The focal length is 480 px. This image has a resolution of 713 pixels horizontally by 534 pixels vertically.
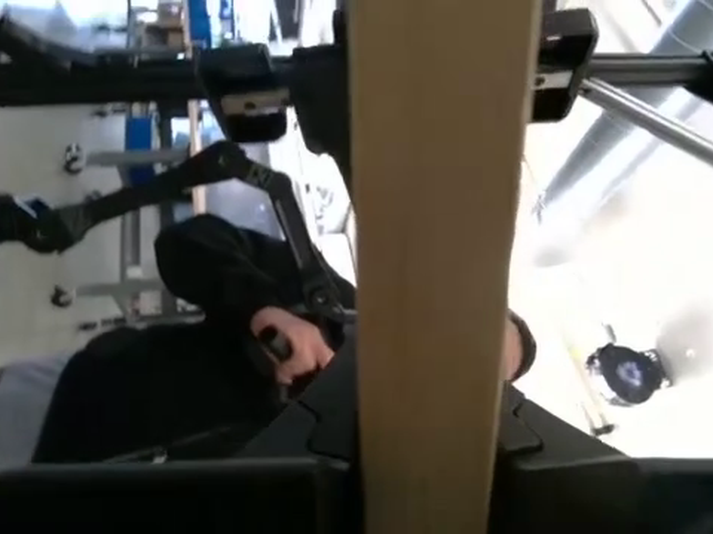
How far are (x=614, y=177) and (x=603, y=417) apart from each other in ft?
4.139

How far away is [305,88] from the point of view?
0.824ft

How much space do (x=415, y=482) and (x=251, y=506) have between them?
0.101ft

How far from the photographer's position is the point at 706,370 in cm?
205.3

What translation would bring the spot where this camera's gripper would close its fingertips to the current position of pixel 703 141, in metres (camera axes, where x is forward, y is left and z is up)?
(0.461, -0.399, 0.167)

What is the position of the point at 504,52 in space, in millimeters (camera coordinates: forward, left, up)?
(43, -13, 19)

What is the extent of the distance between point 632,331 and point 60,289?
3.193 m

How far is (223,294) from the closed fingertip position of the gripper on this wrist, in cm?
57.6

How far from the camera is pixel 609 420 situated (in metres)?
2.535

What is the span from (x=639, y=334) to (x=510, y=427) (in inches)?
108.22

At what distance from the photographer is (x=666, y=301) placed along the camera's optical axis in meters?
2.200

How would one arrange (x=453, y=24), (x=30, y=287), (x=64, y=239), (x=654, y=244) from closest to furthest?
(x=453, y=24)
(x=64, y=239)
(x=654, y=244)
(x=30, y=287)

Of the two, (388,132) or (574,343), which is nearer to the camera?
(388,132)

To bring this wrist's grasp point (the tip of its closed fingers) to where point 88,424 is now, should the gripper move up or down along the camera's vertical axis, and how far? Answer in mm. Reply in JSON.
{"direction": "down", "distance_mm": 191}

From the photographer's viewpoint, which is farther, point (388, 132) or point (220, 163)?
point (220, 163)

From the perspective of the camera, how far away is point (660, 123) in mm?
579

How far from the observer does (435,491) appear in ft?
0.199

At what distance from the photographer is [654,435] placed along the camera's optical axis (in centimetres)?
239.3

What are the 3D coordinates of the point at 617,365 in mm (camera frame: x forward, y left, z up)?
(2434, -1310, -497)

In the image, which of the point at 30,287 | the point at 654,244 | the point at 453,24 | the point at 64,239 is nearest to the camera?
the point at 453,24

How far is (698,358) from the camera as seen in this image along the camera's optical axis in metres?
2.086

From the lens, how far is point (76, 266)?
9.993 feet

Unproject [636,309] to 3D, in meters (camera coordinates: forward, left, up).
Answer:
(2.400, -1.384, -0.210)

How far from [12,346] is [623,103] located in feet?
8.851

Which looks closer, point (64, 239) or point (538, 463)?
point (538, 463)

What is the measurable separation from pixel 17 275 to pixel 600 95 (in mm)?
2743

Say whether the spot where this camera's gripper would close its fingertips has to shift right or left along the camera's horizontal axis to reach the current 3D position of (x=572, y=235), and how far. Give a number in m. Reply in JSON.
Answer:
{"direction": "right", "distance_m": 1.190}
